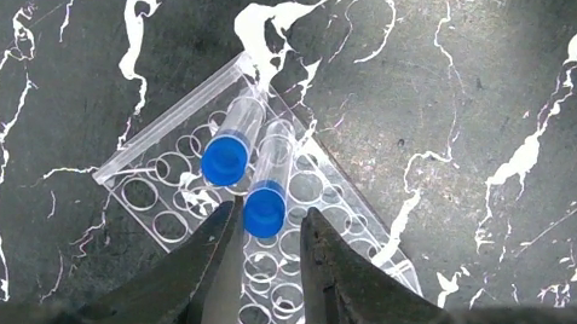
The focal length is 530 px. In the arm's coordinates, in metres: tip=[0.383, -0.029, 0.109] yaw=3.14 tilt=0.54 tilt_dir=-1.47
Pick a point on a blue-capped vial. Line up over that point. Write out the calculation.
Blue-capped vial: at (228, 151)
Spot straight below the gripper: (268, 213)
Offset right in the picture ~ -0.012 m
Offset up in the picture ~ 0.016 m
Picture right, in the arm's axes = (cos(yaw), sin(yaw)) = (cos(3.14), sin(3.14)) = (-1.000, 0.002)
Picture up, in the arm's axes = (-sin(yaw), cos(yaw)) = (-0.002, -1.000)
Move = offset right * picture right + offset up * picture up = -0.012 * (-1.000, 0.002) + 0.016 * (-0.002, -1.000) = (0.012, -0.016) m
Target = tip + move = (0.383, -0.029) + (0.012, -0.016) = (0.395, -0.045) m
Distance to move = sqrt(0.012**2 + (-0.016)**2) = 0.02000 m
Lined up before moving (within 0.02 m)? 0.02000 >= 0.02, so no
